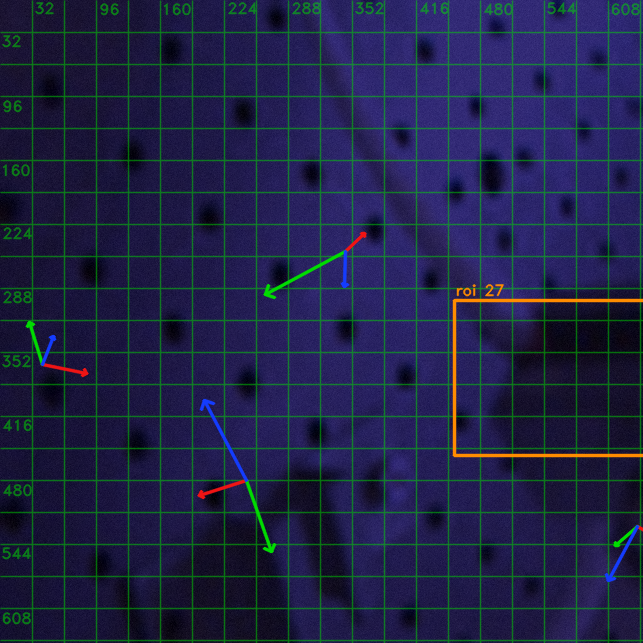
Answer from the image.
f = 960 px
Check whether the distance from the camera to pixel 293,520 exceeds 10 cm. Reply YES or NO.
YES.

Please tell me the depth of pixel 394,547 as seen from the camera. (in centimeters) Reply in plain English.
Pixel 394,547 sits 28.2 cm from the camera.

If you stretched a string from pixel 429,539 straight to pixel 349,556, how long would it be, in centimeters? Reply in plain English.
Going straight from pixel 429,539 to pixel 349,556 covers 5.9 cm.

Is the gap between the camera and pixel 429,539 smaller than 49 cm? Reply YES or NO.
YES.

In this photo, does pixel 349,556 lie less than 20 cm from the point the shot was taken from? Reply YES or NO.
NO.

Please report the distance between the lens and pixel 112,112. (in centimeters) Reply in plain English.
The camera sees pixel 112,112 at a depth of 23.4 cm.

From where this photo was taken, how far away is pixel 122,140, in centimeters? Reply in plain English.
By my estimate, pixel 122,140 is 23.5 cm from the camera.

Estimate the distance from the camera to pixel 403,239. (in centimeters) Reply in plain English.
The z-distance from the camera to pixel 403,239 is 28.6 cm.

